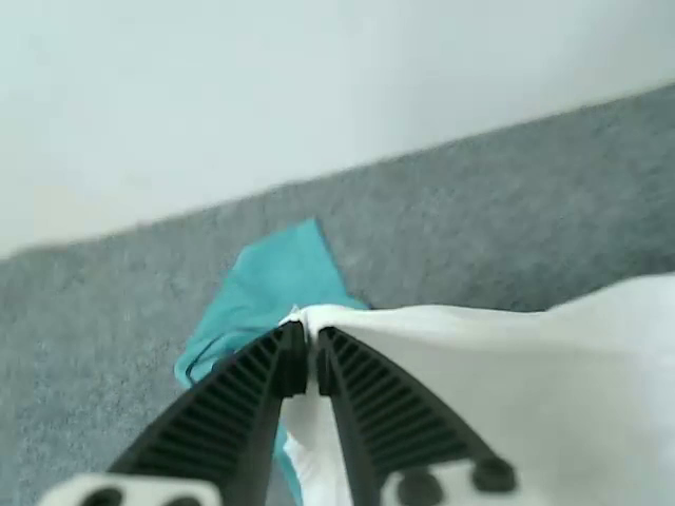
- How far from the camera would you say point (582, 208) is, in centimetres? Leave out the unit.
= 40.4
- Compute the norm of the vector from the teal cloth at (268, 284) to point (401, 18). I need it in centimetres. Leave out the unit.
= 24.8
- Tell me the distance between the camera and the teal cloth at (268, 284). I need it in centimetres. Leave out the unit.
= 42.5
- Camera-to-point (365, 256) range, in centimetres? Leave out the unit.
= 40.9
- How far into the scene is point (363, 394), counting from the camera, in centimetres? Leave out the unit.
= 10.4
